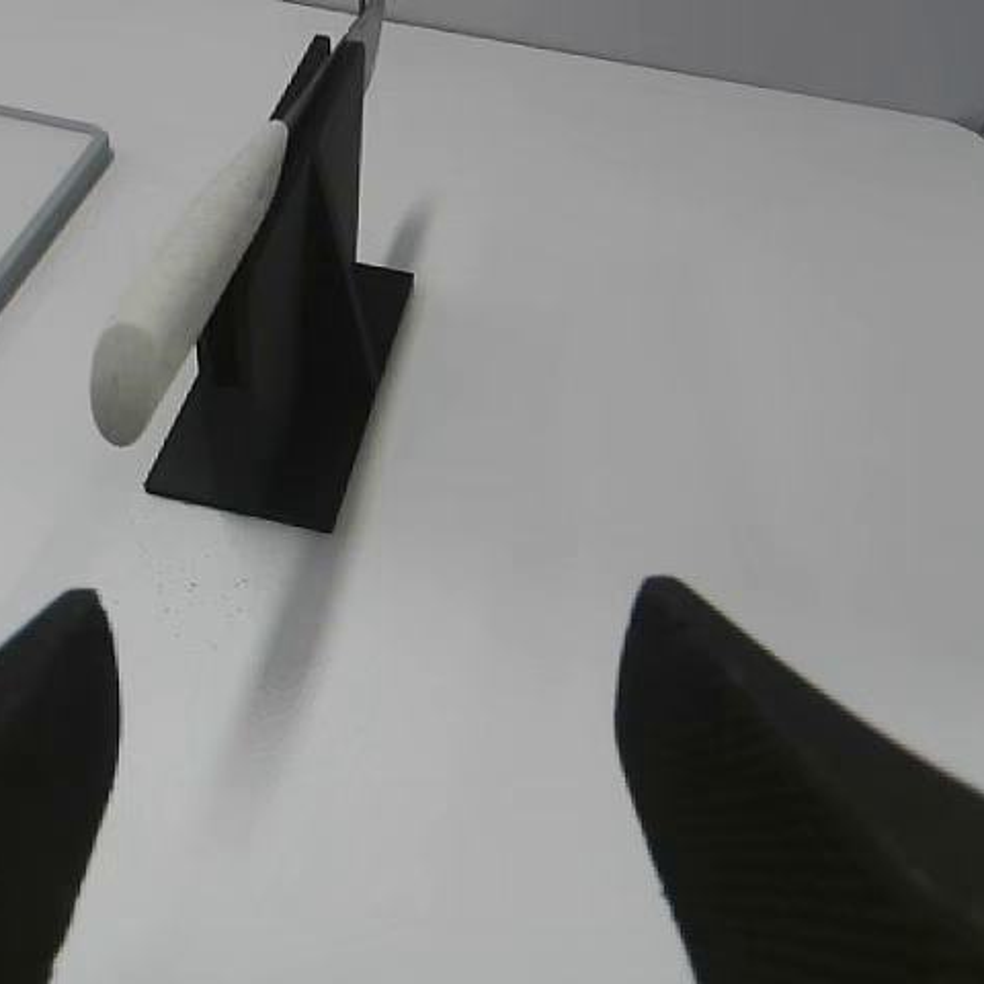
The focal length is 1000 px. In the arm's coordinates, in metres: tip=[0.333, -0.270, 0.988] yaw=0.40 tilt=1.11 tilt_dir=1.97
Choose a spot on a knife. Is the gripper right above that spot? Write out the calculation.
Knife: at (169, 302)
Going straight down, the gripper lands: below the image
Error right in the image ≈ -0.051 m
Error up in the image ≈ 0.140 m
Image right, in the arm's axes = (cos(yaw), sin(yaw)) = (cos(0.40), sin(0.40)) = (0.921, 0.389)
Image up, in the arm's axes = (-sin(yaw), cos(yaw)) = (-0.389, 0.921)
Move = error right × image right + error up × image up = -0.051 × (0.921, 0.389) + 0.140 × (-0.389, 0.921) = (-0.101, 0.109) m
Goal = tip + move = (0.333, -0.270) + (-0.101, 0.109) = (0.232, -0.161) m
Length of the move = √((-0.101)² + 0.109²) = 0.149 m
Lined up (within 0.02 m)? 0.149 ≥ 0.02, so no
